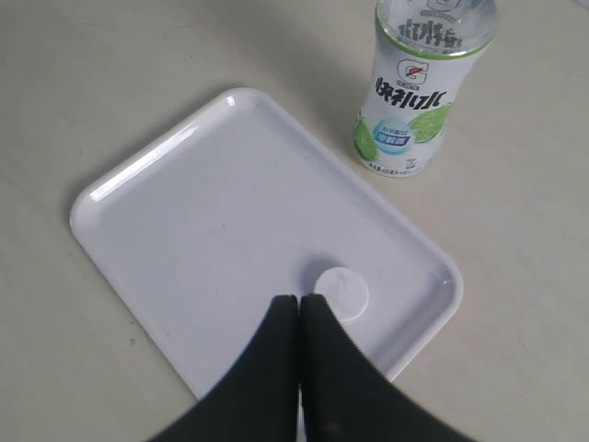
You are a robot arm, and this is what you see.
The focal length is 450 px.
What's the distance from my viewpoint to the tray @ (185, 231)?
14.1 inches

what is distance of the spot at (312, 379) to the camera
3.3 inches

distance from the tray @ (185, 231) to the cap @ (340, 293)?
5.1 inches

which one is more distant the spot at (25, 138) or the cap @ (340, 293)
the spot at (25, 138)

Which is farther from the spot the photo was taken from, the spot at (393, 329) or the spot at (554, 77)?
the spot at (554, 77)

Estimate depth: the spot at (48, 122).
16.0 inches

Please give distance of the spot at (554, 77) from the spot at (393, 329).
11.2 inches

